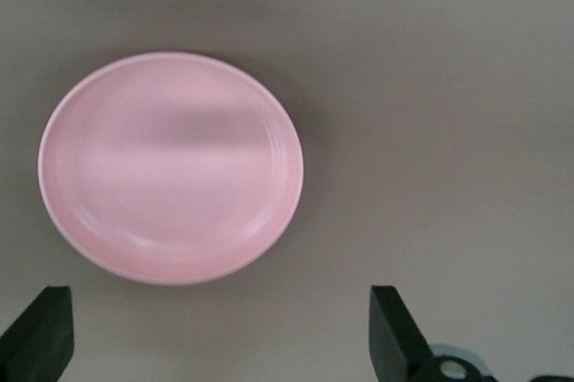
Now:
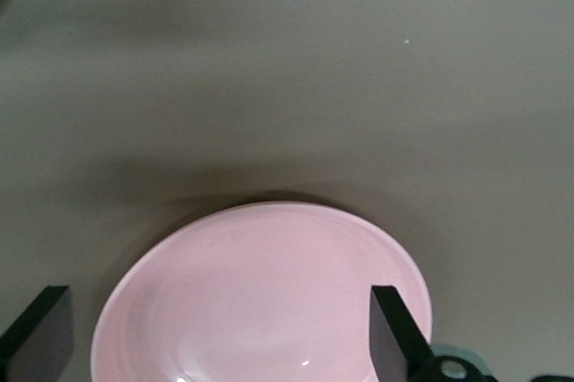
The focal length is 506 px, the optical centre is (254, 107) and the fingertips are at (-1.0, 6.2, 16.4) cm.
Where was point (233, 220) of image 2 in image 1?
[160, 62]
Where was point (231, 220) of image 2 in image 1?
[158, 62]
